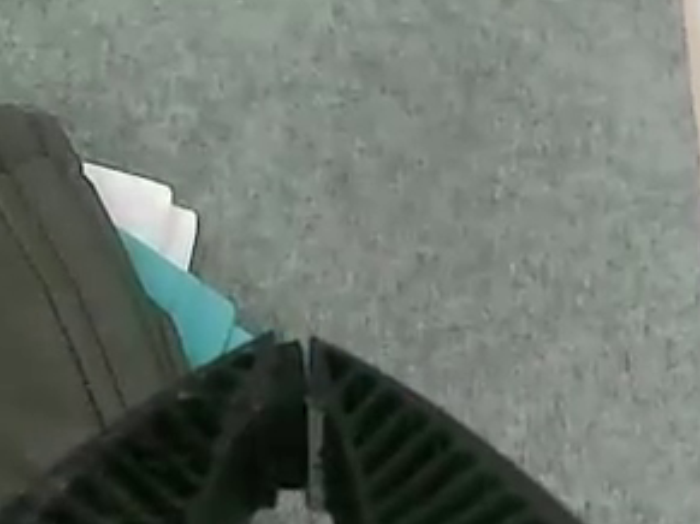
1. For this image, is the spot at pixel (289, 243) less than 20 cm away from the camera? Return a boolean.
false
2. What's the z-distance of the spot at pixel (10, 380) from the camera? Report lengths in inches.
10.4 in
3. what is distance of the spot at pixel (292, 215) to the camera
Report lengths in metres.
0.357 m
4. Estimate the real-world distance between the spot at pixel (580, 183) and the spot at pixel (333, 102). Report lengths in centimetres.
10.9 cm
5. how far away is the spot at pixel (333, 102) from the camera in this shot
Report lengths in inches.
14.7 in
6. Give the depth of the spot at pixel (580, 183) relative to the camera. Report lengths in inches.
16.5 in
